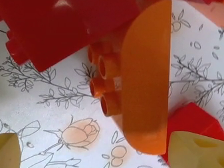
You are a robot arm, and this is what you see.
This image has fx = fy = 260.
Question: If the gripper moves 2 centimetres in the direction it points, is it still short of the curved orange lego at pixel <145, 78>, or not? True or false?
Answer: False.

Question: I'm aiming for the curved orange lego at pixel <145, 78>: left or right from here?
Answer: Right.

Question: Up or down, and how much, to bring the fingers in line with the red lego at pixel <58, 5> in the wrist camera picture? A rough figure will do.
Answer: 5 centimetres up.

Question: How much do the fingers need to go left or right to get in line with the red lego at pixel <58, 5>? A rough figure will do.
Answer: 1 centimetre to the left.

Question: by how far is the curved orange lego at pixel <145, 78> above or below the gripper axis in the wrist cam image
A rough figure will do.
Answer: 2 centimetres up.

